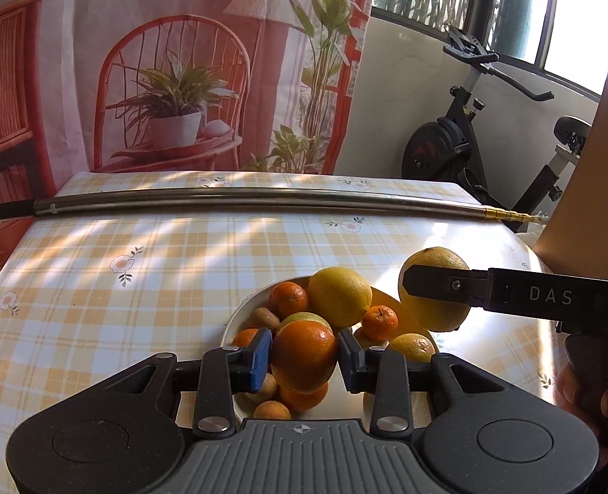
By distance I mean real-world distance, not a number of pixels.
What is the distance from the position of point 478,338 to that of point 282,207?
0.336 meters

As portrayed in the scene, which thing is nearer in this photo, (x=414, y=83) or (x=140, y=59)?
(x=140, y=59)

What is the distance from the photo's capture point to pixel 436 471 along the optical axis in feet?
0.136

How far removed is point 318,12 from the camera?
0.733 m

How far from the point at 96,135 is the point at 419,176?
53.97 inches

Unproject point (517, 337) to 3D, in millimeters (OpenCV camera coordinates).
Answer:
(283, 115, 314)

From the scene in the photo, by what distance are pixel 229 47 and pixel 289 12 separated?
222 millimetres

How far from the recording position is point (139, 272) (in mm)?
312

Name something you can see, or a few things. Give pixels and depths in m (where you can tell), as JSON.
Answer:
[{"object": "orange", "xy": [304, 360], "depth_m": 0.127}, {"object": "windows", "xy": [560, 34]}, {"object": "metal pole", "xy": [244, 198], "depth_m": 0.443}, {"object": "checked tablecloth", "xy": [179, 281], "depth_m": 0.313}, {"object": "white bowl", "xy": [237, 314], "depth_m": 0.257}]

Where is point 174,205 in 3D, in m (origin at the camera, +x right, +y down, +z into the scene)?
(-0.192, -0.064, 0.419)

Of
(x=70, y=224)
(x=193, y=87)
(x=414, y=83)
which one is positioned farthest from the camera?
(x=414, y=83)

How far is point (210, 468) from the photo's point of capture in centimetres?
4.4

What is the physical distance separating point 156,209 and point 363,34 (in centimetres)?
99.2

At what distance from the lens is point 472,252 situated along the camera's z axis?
460 millimetres

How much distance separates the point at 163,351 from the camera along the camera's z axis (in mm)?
241

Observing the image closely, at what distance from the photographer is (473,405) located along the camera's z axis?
0.059m

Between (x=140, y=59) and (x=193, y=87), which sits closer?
(x=140, y=59)

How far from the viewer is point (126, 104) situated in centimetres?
52.9
